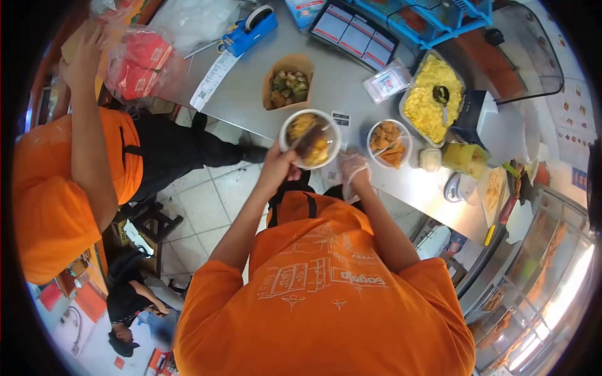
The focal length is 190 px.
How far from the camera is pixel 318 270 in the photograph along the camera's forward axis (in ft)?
0.921

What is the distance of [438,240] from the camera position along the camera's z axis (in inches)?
49.47

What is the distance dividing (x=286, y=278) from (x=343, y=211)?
29.3 cm

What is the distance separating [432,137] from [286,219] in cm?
49.0

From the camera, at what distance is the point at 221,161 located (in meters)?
0.935

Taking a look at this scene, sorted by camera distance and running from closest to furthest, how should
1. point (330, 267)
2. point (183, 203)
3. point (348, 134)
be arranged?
1. point (330, 267)
2. point (348, 134)
3. point (183, 203)

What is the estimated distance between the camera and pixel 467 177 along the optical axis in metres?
0.522

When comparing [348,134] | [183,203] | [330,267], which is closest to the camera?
[330,267]

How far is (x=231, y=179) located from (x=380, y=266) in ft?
4.111

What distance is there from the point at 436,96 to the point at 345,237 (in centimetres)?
47.6

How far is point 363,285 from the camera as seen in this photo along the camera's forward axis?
0.811ft

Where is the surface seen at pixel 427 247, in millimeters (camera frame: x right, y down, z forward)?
(942, 463, 1257)

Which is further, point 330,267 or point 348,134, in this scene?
point 348,134

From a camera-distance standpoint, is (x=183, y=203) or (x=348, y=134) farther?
(x=183, y=203)

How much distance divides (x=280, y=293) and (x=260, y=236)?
9.22 inches

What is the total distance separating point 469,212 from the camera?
0.592 meters

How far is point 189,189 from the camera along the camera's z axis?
1.325 meters

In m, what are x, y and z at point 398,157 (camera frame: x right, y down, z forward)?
(0.237, -0.082, 0.461)

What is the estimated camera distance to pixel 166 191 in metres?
1.321

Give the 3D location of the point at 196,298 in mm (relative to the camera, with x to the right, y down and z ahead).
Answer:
(-181, 178, 236)

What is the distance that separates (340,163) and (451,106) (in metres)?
0.413

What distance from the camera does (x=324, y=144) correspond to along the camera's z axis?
15.45 inches
